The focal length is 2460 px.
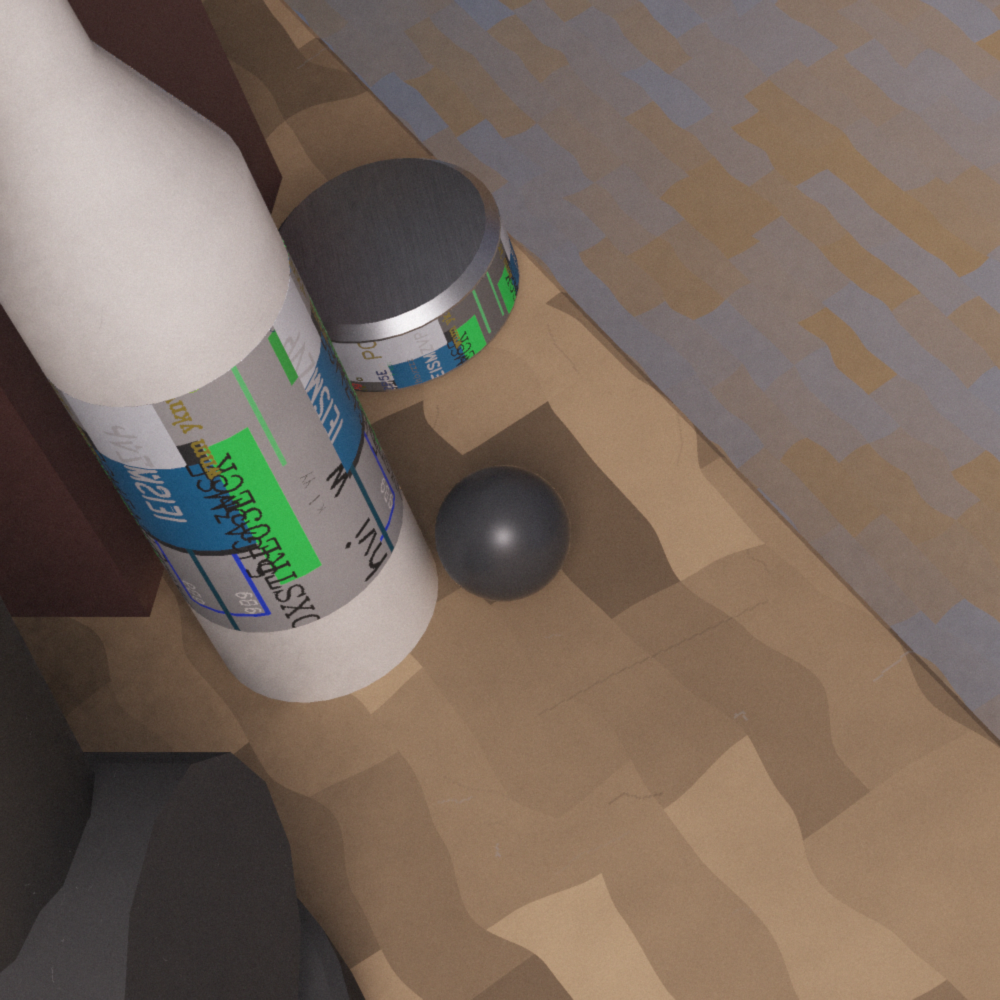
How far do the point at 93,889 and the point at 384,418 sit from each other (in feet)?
0.989

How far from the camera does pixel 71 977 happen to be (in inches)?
22.30

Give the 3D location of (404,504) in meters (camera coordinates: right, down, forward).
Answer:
(-0.030, 0.001, 0.769)

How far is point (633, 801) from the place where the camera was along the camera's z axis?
0.727 meters

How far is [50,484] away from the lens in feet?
2.503

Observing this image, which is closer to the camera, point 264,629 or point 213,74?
point 264,629

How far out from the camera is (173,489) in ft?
2.277

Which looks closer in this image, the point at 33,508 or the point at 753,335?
the point at 33,508

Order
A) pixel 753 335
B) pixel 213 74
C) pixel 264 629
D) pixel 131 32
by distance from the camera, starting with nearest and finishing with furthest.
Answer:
pixel 264 629 → pixel 131 32 → pixel 213 74 → pixel 753 335

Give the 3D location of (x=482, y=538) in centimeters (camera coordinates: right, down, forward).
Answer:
(-0.5, 1.2, 75.2)

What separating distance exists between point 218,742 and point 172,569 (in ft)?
0.224

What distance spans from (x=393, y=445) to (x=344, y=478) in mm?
116

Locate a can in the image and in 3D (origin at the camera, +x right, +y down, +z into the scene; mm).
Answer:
(404,269), at (-32, -78, 835)

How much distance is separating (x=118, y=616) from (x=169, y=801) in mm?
240

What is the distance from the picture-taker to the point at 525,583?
2.491 ft

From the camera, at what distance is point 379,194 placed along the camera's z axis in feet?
2.822

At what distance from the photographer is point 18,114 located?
0.610 meters

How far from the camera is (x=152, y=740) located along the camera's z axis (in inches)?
30.94
